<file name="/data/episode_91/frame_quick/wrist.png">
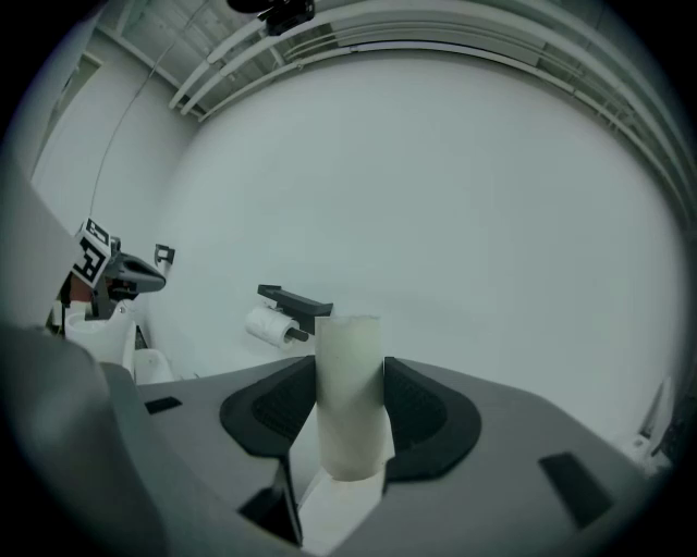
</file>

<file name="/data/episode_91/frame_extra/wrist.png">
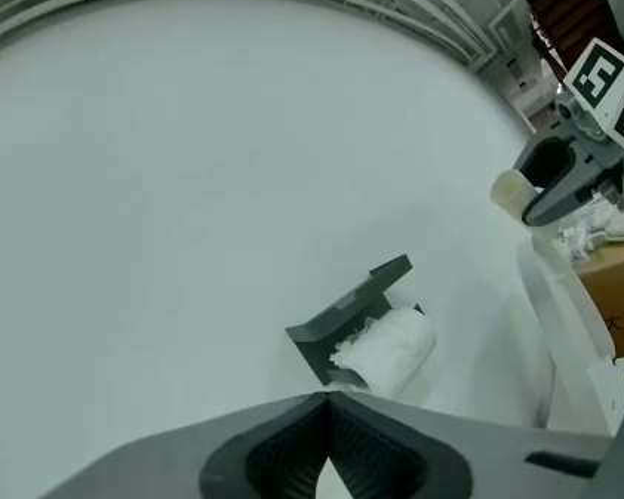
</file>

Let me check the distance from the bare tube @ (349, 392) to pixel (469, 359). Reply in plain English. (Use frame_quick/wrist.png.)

Looks like 35.8 centimetres.

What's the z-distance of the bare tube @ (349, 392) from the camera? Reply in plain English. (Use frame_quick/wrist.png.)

About 9.4 centimetres from the camera.

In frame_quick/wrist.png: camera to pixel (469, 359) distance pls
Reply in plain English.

Close to 30.1 centimetres.

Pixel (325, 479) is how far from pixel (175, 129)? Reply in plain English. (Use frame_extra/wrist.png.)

approx 59.6 centimetres

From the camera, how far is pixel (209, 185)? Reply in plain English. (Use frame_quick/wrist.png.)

About 69.8 centimetres from the camera.

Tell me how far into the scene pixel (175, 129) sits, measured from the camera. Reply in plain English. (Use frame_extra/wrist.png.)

It's 34.2 centimetres away.

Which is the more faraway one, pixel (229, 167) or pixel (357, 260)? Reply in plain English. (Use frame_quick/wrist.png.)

pixel (229, 167)

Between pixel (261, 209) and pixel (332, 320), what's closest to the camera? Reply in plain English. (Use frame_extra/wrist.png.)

It's pixel (332, 320).

